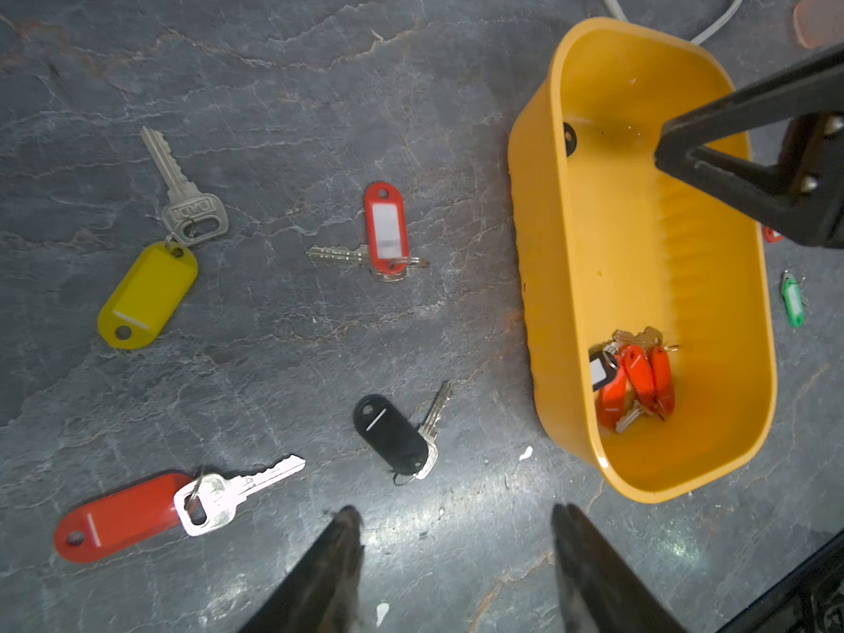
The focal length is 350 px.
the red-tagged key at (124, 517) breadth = 22 mm
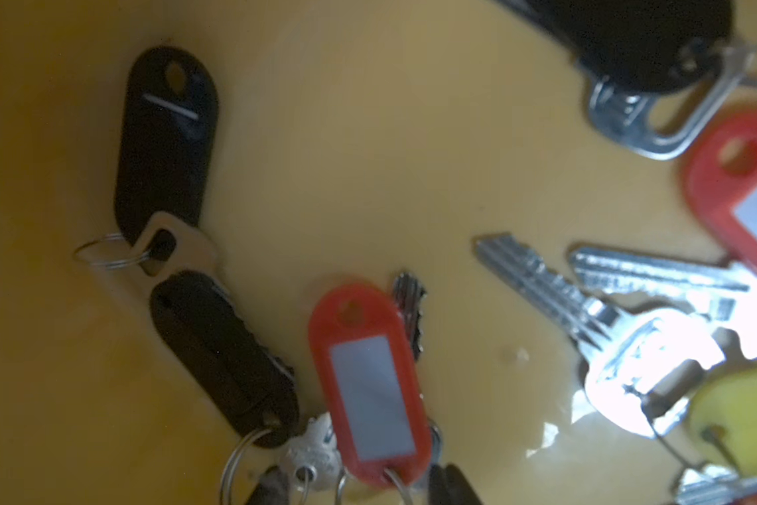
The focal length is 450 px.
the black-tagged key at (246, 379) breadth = 18 mm
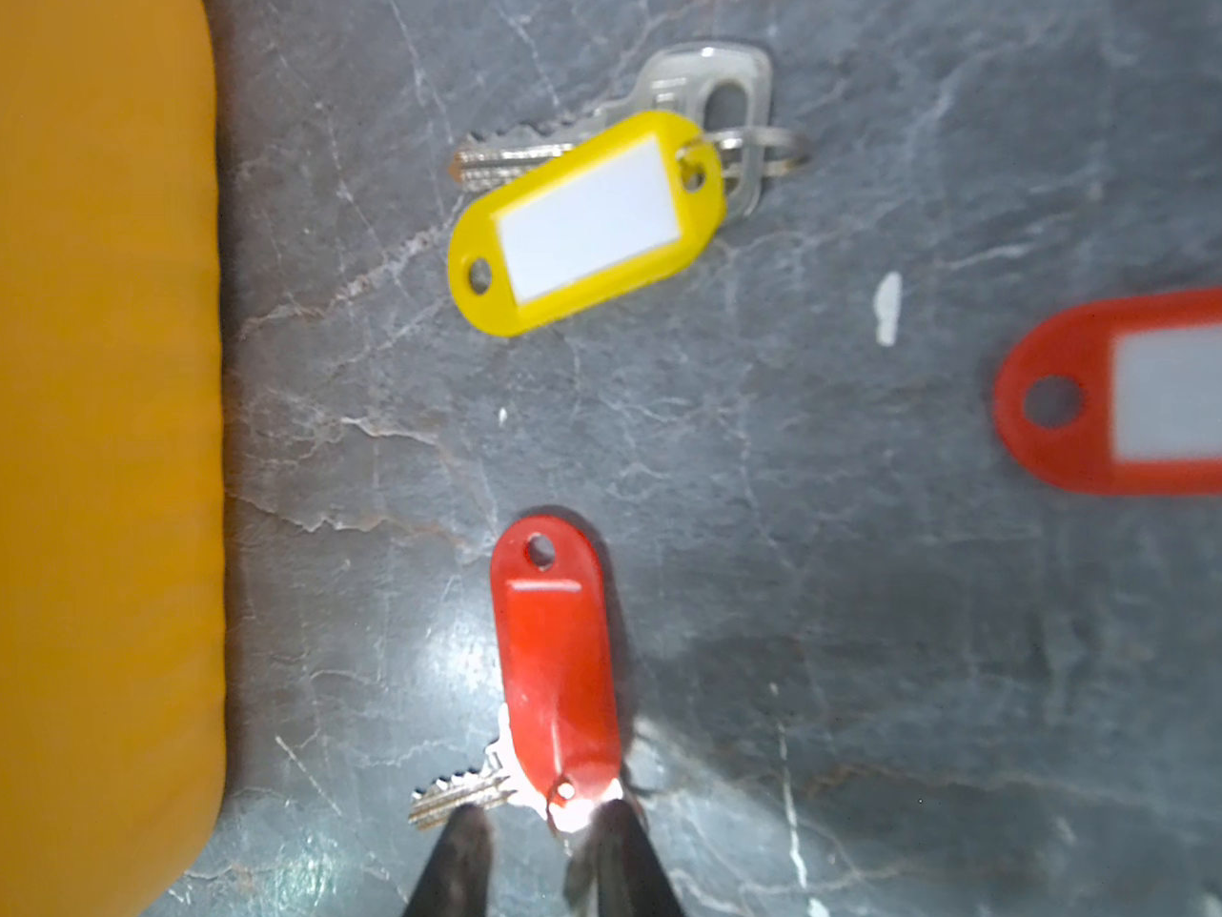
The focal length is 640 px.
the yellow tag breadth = 23 mm
